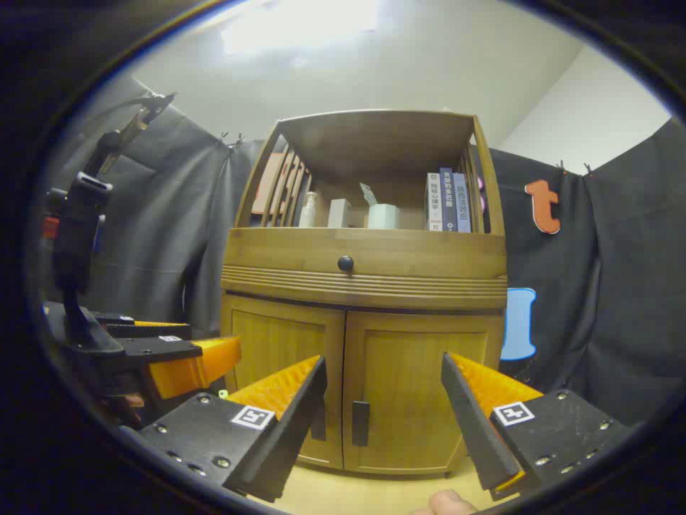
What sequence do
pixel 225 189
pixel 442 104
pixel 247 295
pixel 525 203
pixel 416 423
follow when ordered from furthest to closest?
pixel 442 104, pixel 225 189, pixel 525 203, pixel 247 295, pixel 416 423

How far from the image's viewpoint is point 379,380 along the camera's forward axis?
327 millimetres

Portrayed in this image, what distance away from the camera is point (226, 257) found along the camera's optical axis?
1.433 ft

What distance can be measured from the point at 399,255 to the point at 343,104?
7.982 ft

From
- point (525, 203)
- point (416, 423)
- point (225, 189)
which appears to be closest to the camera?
point (416, 423)

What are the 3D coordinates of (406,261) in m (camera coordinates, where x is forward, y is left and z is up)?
(0.354, -0.100, -0.007)

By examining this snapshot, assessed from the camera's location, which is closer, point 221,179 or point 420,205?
point 420,205

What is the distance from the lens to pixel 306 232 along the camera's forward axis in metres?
0.412

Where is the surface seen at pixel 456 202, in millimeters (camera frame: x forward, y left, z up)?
(569, -315, 179)

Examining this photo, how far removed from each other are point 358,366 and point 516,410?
32.1 cm

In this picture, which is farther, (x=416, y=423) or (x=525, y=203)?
(x=525, y=203)

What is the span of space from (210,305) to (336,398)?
0.639m

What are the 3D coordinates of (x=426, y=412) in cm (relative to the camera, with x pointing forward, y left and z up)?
(29.2, -13.0, -30.6)

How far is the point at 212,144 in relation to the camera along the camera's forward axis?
0.927 meters

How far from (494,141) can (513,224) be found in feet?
8.696

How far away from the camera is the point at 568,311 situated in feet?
1.845

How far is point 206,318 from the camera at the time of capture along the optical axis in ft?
2.363

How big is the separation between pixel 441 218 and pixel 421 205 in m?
0.238

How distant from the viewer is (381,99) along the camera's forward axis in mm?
1852

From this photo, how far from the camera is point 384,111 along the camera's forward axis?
54.7 centimetres

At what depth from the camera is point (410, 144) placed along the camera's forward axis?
2.194 feet

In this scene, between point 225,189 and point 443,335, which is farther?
point 225,189

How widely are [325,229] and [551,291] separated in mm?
882
